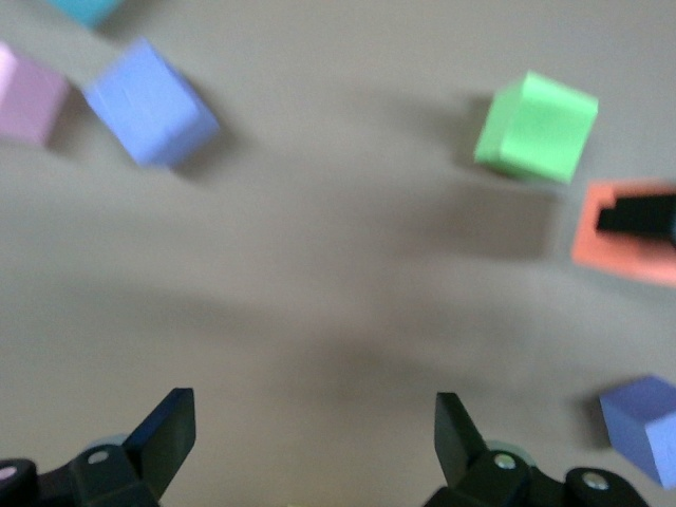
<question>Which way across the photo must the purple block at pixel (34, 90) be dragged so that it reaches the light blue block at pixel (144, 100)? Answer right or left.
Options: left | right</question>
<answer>right</answer>
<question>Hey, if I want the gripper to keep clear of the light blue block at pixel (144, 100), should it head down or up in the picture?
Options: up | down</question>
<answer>down</answer>
